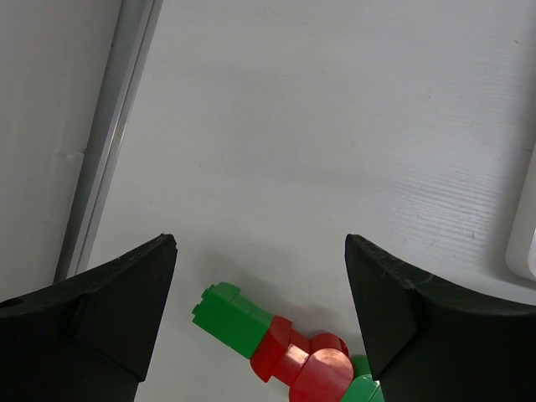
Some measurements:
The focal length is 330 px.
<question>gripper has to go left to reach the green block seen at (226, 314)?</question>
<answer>Yes</answer>
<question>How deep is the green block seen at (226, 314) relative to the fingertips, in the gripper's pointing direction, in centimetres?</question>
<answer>2.0 cm</answer>
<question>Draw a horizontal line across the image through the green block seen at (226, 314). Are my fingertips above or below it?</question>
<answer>Above</answer>
